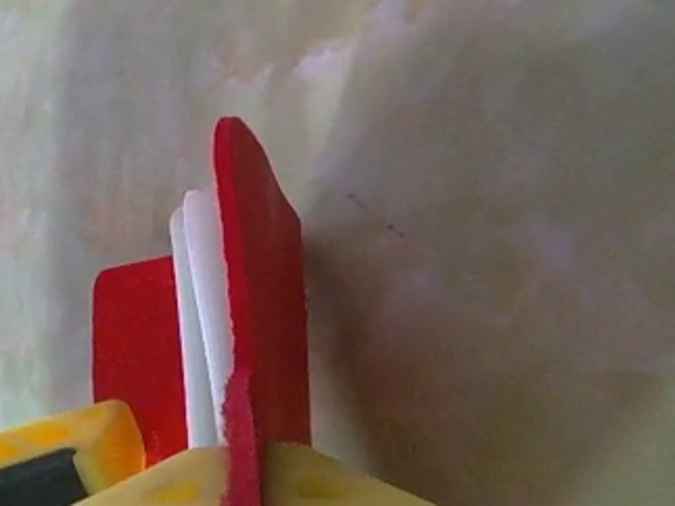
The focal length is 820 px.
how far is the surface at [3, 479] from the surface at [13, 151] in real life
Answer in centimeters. 25.4 centimeters
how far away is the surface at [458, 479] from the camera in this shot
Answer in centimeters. 14.2 centimeters
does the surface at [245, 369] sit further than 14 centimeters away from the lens no
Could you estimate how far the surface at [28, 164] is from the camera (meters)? 0.348 meters
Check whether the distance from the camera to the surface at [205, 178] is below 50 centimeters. yes
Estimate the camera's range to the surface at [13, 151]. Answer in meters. 0.368 meters
